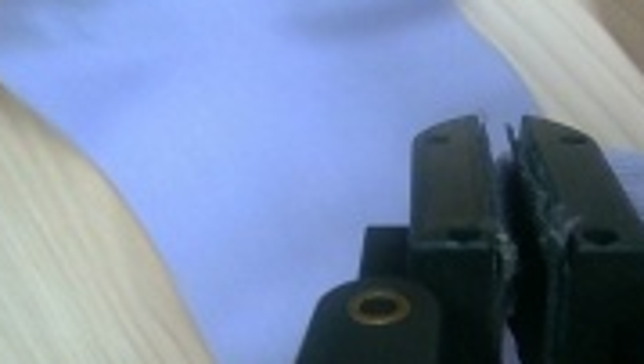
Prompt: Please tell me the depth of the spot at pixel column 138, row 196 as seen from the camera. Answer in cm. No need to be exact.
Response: 17 cm or so.

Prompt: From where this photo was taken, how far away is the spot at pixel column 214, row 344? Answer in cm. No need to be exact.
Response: 16 cm from the camera.

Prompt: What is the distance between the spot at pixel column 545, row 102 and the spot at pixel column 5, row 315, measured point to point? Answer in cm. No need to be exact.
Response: roughly 12 cm

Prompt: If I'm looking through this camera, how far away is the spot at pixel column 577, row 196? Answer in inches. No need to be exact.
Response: About 3 in.

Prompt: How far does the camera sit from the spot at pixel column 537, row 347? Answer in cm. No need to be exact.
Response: The camera is 8 cm from the spot at pixel column 537, row 347.

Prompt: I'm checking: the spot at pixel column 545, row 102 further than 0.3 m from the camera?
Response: no

